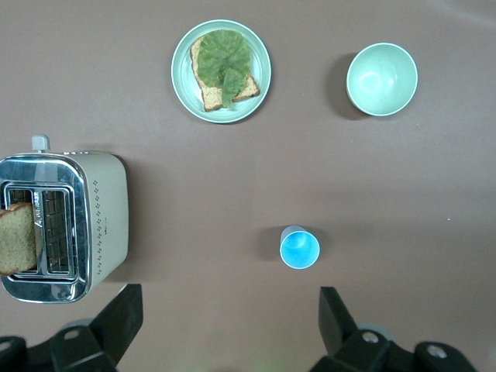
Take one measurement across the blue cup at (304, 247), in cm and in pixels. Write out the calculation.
Real size ≈ 8.2 cm
Opposite edges: (280, 247), (318, 247)
Apparent size = 318 − 280 = 38 px
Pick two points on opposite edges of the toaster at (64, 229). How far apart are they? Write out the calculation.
Real size ≈ 25.7 cm
Opposite edges: (64, 152), (64, 302)
Apparent size = 302 − 152 = 150 px
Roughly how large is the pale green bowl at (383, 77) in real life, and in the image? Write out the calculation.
Real size ≈ 13.6 cm
Opposite edges: (382, 43), (382, 115)
Apparent size = 115 − 43 = 72 px
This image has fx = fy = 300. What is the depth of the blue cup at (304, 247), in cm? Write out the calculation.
Depth = focal length × real size / apparent size = 300 × 8.2 / 38 = 64.7 cm
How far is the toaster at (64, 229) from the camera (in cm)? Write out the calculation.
Depth = focal length × real size / apparent size = 300 × 25.7 / 150 = 51.4 cm
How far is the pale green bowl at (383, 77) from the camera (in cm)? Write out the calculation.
Depth = focal length × real size / apparent size = 300 × 13.6 / 72 = 56.7 cm
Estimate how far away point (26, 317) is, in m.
0.69
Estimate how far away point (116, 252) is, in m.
0.60
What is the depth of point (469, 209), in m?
0.66
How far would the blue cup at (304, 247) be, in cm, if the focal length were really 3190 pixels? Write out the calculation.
Depth = focal length × real size / apparent size = 3190 × 8.2 / 38 = 688.4 cm
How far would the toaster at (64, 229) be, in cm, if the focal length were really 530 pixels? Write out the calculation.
Depth = focal length × real size / apparent size = 530 × 25.7 / 150 = 90.8 cm
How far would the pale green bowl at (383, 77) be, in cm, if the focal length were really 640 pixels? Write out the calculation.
Depth = focal length × real size / apparent size = 640 × 13.6 / 72 = 120.9 cm
